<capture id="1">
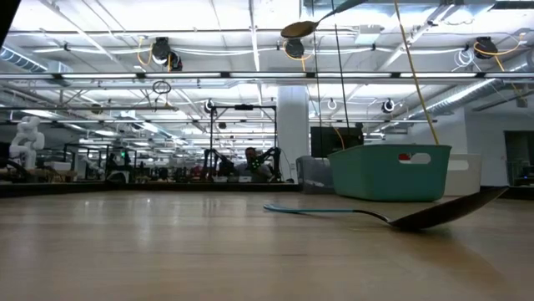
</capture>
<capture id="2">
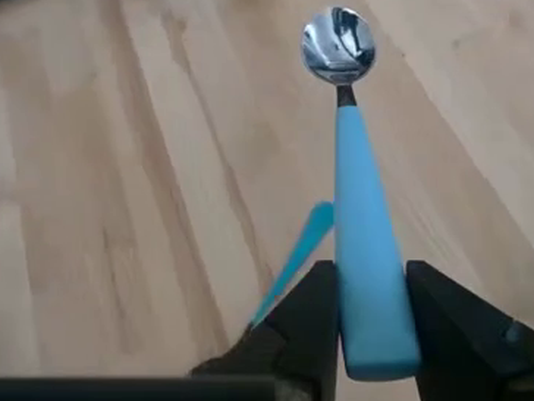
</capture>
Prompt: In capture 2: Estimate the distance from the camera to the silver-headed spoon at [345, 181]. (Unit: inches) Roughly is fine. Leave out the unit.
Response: 5

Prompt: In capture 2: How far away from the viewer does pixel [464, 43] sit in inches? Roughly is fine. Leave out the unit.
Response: 17

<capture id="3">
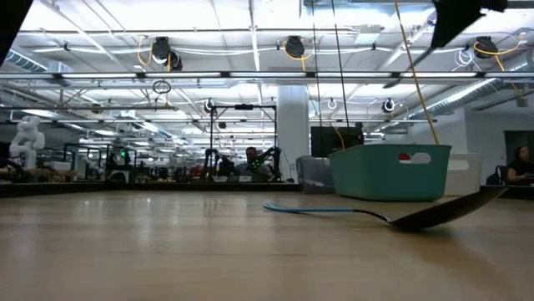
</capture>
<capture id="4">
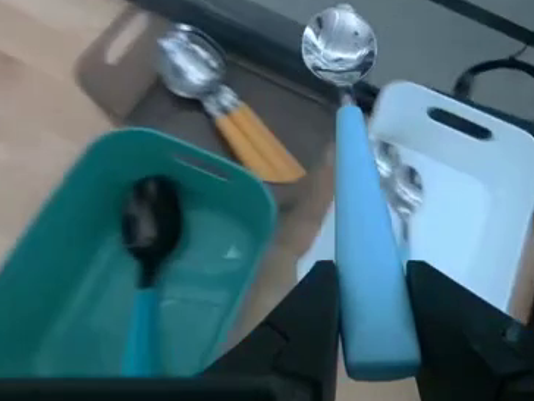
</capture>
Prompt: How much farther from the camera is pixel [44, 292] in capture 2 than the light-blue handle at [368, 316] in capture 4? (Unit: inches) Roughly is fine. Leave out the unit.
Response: 13

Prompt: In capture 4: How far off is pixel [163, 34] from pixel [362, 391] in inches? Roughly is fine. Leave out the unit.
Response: 14

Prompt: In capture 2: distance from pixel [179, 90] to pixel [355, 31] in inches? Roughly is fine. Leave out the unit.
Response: 13

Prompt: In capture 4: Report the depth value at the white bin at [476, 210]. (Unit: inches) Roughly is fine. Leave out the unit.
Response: 16

